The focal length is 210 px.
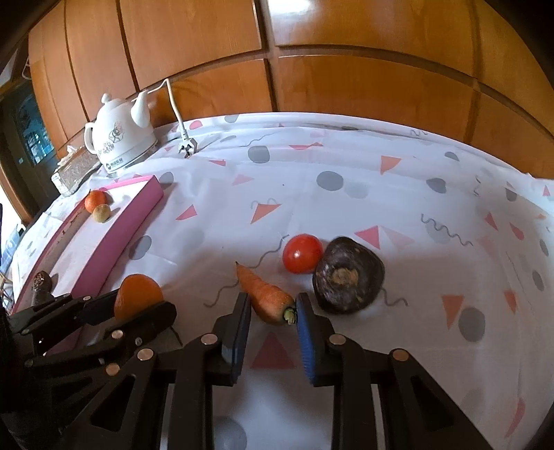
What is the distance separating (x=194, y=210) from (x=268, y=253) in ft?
0.338

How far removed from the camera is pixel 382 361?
0.066m

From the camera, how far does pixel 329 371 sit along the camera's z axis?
64mm

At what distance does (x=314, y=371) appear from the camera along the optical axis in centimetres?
6.5

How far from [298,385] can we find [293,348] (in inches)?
0.93

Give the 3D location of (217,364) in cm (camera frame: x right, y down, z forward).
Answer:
(-2.0, 4.5, 6.7)

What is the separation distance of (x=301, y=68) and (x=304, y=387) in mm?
427

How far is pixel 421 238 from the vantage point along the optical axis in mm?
162

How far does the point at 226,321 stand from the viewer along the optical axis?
0.093m

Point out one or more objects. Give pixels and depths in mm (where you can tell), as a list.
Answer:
- red tomato [302,253]: 143 mm
- carrot [265,294]: 117 mm
- dark purple root vegetable [348,275]: 122 mm
- glittery box [71,171]

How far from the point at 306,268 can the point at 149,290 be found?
10.7cm

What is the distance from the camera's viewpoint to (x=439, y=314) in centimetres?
11.3

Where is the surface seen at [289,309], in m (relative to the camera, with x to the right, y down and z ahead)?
(0.009, 0.036, 0.110)

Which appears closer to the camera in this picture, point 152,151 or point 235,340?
point 235,340

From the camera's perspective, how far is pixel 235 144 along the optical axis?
0.324 m

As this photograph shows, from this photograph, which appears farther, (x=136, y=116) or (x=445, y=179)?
(x=136, y=116)

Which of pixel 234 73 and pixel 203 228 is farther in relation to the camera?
pixel 234 73

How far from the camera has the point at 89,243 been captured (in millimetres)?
208
